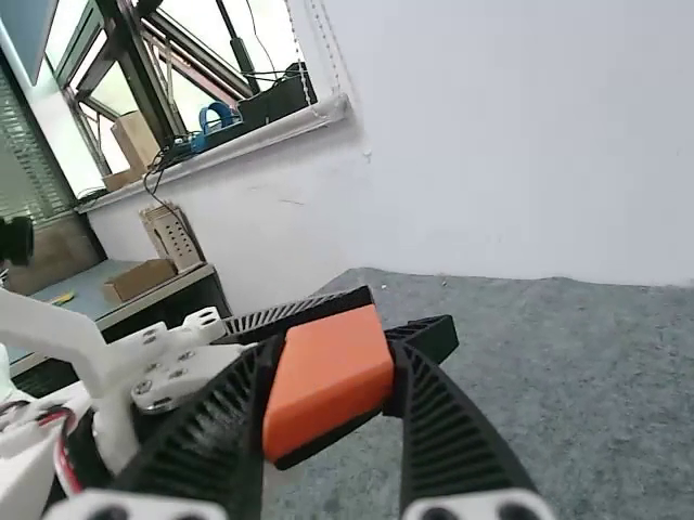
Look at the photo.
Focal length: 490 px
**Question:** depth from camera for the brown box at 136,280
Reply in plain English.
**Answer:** Roughly 131.6 centimeters.

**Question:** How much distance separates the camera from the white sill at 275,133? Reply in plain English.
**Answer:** Around 77.8 centimeters.

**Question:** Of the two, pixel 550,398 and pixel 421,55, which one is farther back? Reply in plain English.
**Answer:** It would be pixel 421,55.

